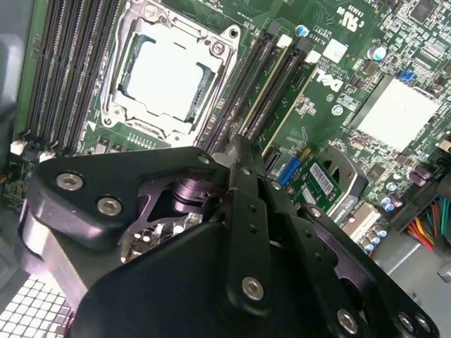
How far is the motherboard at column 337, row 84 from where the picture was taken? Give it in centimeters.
19.7 centimeters

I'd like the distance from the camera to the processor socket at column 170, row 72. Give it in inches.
7.3 inches

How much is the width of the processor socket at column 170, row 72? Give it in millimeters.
74 millimeters

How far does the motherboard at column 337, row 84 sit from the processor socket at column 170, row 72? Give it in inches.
4.6 inches

